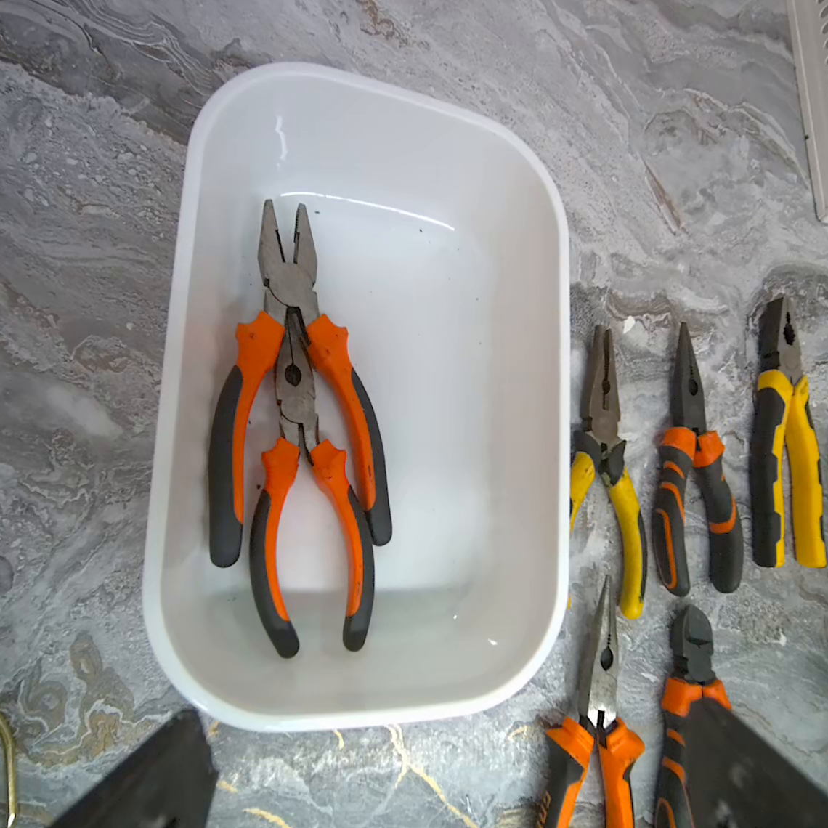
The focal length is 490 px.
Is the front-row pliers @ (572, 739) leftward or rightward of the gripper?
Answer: Hmm, right.
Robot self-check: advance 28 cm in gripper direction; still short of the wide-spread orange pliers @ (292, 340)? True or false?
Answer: false
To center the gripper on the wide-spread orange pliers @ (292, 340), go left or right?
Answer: Easy: left.
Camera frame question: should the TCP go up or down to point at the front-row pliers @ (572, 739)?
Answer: Down in the wrist-cam view.
